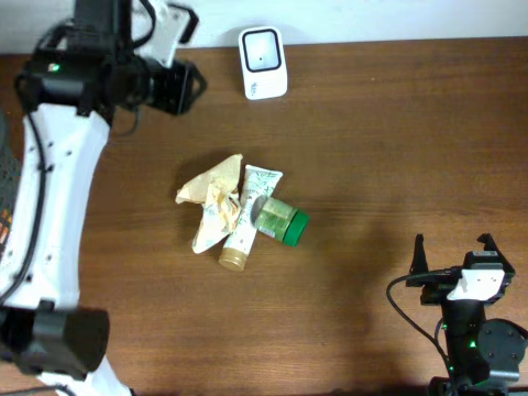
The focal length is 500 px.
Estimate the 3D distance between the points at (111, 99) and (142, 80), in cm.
9.7
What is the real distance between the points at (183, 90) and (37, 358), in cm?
33.8
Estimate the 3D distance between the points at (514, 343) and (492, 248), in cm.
17.7
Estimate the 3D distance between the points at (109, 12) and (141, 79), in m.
0.085
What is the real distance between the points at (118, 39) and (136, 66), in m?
0.044
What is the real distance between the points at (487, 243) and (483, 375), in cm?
21.7
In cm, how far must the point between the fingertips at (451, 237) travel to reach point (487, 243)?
5.2
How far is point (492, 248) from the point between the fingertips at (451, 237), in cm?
5.9
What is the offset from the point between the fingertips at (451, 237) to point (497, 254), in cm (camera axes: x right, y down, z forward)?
5.1, 2.2, -4.2
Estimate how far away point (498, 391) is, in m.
0.658
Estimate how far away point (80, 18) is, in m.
0.511
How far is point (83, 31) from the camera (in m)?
0.514
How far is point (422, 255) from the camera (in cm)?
73.6
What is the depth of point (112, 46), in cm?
51.5
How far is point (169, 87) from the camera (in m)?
0.626
